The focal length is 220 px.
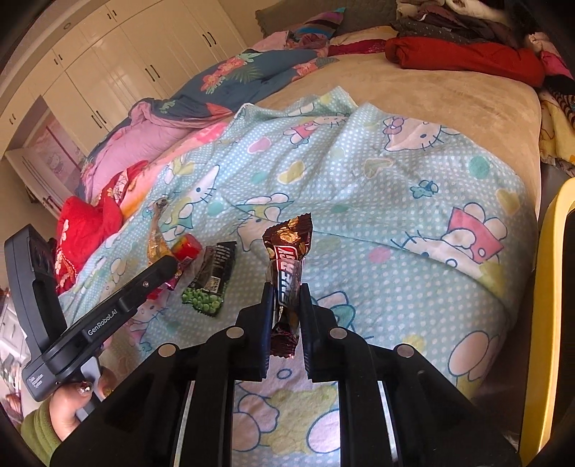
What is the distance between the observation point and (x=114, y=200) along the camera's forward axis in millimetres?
452

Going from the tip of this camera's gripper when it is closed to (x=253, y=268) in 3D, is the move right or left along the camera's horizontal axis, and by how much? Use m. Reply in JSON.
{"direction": "left", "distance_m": 0.030}

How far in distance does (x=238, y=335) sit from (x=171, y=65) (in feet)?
9.543

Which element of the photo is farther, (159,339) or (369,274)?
(159,339)

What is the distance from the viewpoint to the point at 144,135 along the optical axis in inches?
33.32

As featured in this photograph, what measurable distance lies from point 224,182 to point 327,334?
0.264m

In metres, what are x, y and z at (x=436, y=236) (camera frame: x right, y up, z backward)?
(0.105, -0.001, -0.128)

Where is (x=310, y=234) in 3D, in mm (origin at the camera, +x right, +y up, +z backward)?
(14, 1, -129)

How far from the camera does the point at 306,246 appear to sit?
0.126m

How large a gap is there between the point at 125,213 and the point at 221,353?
1.834 feet

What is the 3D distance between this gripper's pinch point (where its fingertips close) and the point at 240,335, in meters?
0.057

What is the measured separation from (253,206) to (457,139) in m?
0.235

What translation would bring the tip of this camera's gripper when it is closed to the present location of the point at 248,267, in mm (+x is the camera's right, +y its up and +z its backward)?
(-34, 9, -65)

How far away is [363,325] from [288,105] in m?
0.549

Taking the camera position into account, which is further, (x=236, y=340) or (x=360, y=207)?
(x=360, y=207)

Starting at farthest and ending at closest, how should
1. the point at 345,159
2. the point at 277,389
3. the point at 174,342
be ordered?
the point at 345,159, the point at 174,342, the point at 277,389

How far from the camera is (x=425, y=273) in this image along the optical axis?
12.3cm

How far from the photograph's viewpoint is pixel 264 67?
2.141 ft

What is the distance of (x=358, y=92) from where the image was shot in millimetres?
383

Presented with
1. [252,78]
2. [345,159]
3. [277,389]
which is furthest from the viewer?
[252,78]

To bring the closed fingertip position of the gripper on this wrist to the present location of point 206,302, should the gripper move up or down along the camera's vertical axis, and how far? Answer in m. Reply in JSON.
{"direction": "down", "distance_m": 0.021}

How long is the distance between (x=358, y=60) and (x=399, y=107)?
60.8 centimetres

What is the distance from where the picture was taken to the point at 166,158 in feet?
1.492

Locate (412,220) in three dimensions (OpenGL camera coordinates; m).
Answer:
(0.094, 0.012, -0.145)

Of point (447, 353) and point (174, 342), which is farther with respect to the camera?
point (174, 342)

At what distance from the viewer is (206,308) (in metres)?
0.175

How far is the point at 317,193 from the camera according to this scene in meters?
0.223
